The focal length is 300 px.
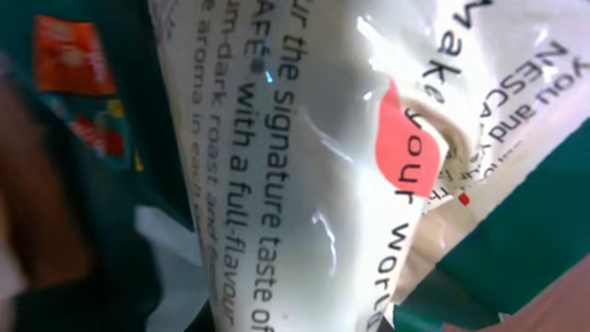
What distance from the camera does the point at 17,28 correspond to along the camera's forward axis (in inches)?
6.10

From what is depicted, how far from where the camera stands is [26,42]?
154 mm

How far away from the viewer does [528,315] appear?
15.9 centimetres
